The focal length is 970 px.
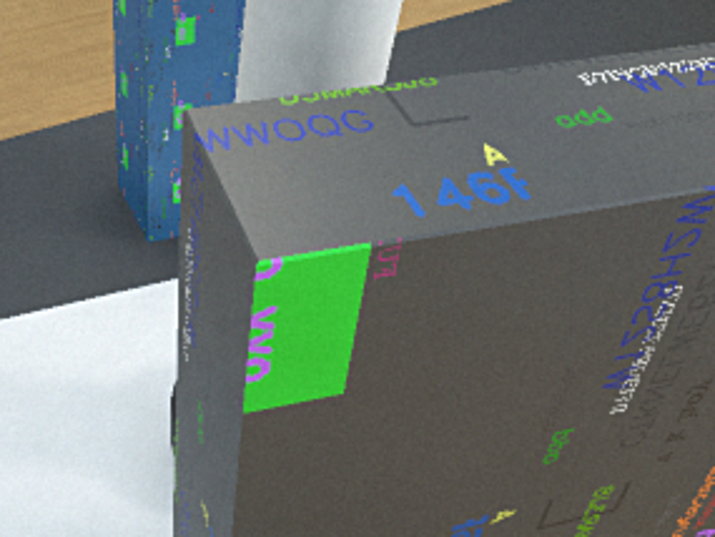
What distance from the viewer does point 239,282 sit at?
0.225 meters

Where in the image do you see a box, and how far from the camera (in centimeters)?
(171,56), 55.1 centimeters

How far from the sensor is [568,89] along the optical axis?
28.0 cm

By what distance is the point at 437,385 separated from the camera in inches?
10.45

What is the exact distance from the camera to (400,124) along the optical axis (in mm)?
257

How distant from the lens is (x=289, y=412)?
24.9cm

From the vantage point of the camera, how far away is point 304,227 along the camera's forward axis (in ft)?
0.723

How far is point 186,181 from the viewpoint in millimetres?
259

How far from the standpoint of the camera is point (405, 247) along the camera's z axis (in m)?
0.224
